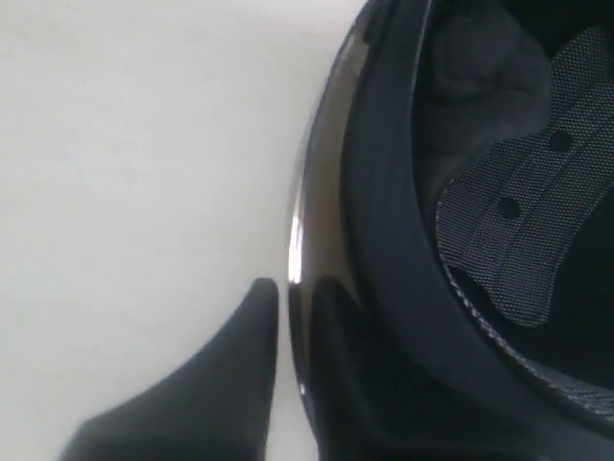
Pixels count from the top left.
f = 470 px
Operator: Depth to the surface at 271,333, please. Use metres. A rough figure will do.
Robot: 0.09 metres
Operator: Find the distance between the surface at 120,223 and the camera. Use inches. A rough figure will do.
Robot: 9 inches
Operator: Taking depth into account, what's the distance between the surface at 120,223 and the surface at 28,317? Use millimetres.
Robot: 58 millimetres
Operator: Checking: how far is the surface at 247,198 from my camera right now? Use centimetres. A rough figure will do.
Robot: 26 centimetres
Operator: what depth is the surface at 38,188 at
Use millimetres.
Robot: 235 millimetres
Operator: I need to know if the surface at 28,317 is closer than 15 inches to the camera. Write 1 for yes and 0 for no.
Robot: 1
